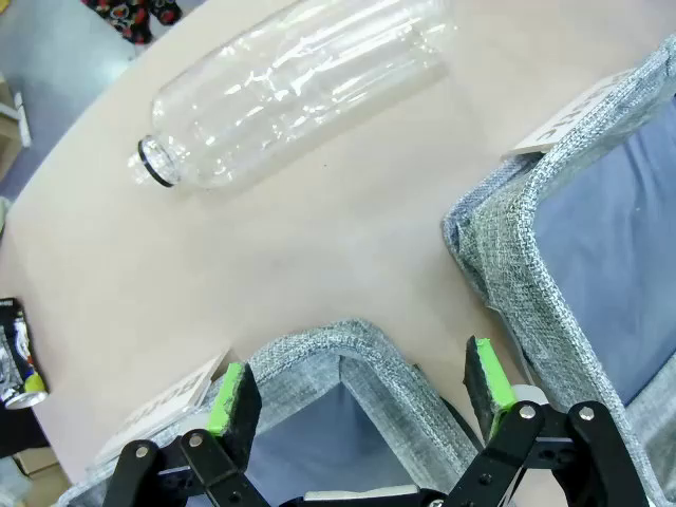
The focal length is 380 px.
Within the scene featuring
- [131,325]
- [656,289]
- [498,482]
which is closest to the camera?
[498,482]

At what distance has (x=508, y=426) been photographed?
0.084 metres

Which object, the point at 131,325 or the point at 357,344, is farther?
the point at 131,325

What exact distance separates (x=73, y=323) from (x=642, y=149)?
1.651 ft

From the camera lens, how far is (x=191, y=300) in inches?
10.59

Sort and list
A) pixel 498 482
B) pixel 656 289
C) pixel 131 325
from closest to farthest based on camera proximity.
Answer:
1. pixel 498 482
2. pixel 656 289
3. pixel 131 325

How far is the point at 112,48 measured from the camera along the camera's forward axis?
1310 mm

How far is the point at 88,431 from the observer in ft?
0.904

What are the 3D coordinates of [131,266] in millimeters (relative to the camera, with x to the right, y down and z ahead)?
(-170, 6, 280)

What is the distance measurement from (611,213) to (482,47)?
15.9cm

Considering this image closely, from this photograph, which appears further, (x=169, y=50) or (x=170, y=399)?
(x=169, y=50)

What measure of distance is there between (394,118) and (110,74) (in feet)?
5.296

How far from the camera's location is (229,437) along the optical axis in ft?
0.331

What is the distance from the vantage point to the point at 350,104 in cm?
26.4

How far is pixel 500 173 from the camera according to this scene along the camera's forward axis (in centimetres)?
24.3

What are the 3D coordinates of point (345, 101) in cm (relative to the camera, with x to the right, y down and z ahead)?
(0.4, -11.5, 26.5)

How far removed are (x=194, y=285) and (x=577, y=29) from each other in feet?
1.251

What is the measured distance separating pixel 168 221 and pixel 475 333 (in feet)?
0.785

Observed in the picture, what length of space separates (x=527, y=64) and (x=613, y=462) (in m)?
0.283

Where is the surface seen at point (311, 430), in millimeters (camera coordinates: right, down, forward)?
(-20, 116, 243)

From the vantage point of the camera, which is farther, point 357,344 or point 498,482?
point 357,344

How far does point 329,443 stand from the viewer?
0.241m

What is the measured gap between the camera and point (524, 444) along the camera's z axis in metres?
0.076
